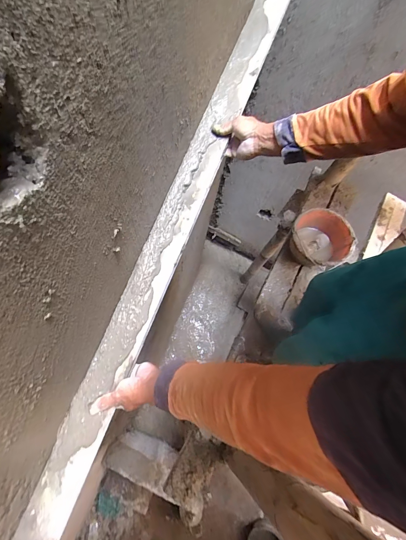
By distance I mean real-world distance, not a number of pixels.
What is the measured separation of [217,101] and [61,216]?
0.523 m

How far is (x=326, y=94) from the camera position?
1.357m

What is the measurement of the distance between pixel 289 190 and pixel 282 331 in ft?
3.852

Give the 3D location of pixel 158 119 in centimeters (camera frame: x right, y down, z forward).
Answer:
(-6.7, -22.0, 37.9)

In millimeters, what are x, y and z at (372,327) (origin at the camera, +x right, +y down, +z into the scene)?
(301, 99, 568)

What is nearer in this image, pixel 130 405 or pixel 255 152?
pixel 130 405

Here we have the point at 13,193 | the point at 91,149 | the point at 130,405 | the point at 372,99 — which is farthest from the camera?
the point at 130,405

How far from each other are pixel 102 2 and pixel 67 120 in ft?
0.299

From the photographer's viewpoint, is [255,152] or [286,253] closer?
[255,152]

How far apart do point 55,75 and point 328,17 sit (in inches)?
59.14

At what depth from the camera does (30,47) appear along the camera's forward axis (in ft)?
0.480

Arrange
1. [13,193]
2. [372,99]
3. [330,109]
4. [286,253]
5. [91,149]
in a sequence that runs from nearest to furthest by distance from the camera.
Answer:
1. [13,193]
2. [91,149]
3. [372,99]
4. [330,109]
5. [286,253]

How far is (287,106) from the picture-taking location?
1.523 metres

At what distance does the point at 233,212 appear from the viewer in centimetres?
265.4

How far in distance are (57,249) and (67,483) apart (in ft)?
1.626

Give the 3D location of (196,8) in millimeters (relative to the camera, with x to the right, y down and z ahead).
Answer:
(-10, -364, 357)

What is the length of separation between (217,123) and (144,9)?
1.292ft

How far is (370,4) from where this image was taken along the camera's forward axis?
3.421 ft

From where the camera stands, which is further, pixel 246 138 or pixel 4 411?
pixel 246 138

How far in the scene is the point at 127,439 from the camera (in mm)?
2076

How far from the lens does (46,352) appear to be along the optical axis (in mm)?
340

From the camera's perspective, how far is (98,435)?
53.0 cm

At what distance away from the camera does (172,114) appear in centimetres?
42.5
